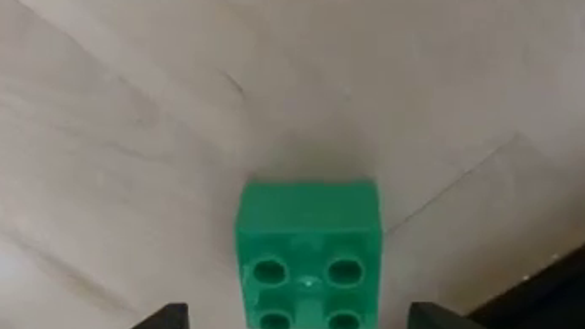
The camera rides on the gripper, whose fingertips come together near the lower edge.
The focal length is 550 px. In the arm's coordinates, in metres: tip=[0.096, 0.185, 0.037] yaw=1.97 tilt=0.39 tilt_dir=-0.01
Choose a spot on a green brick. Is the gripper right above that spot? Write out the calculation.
Green brick: pixel (309, 256)
Spot straight below the gripper: (303, 271)
Error right in the image ≈ 0.002 m
Error up in the image ≈ 0.004 m
Image right, in the arm's axes = (cos(yaw), sin(yaw)) = (cos(1.97), sin(1.97)) = (-0.389, 0.921)
Image up, in the arm's axes = (-sin(yaw), cos(yaw)) = (-0.921, -0.389)
Move = error right × image right + error up × image up = 0.002 × (-0.389, 0.921) + 0.004 × (-0.921, -0.389) = (-0.004, 0.000) m
New position = tip + move = (0.096, 0.185) + (-0.004, 0.000) = (0.092, 0.185) m
Distance to move = √((-0.004)² + 0.000²) = 0.004 m
Lined up (within 0.02 m)? 0.004 < 0.02, so yes
